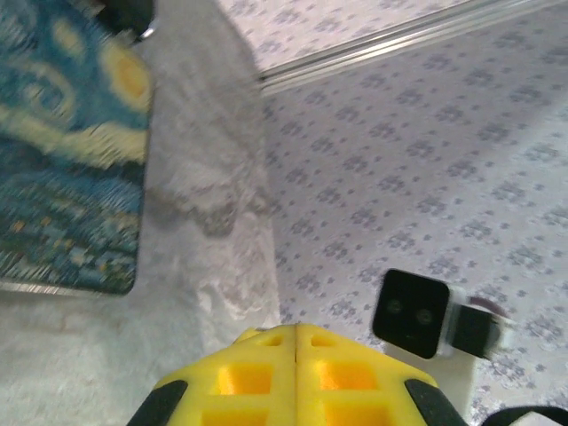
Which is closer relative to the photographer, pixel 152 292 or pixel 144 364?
pixel 144 364

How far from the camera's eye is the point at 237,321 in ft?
1.602

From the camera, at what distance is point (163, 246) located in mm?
378

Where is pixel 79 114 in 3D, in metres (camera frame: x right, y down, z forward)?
(-0.124, -0.059, 0.204)

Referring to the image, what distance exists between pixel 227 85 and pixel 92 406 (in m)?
0.493

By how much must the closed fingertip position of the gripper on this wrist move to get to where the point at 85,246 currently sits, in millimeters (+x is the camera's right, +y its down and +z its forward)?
(-115, -17, 101)

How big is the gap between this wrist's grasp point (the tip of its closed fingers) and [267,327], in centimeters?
50.7

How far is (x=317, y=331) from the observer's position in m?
0.083

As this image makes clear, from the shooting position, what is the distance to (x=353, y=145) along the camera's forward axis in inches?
28.83

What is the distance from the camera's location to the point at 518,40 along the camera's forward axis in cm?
65.0

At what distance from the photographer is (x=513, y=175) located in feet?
2.005

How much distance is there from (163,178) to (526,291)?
1.933 feet

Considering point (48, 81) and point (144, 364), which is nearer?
point (48, 81)

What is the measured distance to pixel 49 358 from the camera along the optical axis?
0.247 m

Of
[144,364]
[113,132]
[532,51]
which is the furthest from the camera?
[532,51]

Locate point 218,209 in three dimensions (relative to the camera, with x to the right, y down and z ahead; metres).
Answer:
(-0.099, -0.007, 0.497)

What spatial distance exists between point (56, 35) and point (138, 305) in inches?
9.15

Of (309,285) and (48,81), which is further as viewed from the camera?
(309,285)

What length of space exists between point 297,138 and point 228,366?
0.743 metres

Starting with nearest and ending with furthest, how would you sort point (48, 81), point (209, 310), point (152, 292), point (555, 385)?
1. point (48, 81)
2. point (152, 292)
3. point (209, 310)
4. point (555, 385)

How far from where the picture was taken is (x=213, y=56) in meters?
0.561

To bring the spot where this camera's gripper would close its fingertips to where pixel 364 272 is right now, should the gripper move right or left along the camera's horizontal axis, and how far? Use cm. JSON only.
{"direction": "right", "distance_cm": 14.6}

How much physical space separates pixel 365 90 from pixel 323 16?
0.171m

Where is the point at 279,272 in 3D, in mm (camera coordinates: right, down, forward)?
(-20, 123, 737)

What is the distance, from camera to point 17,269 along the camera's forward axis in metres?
0.159

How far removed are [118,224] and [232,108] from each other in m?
0.421

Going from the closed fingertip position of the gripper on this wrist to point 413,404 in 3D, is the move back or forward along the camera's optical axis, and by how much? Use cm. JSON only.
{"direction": "back", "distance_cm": 3.8}
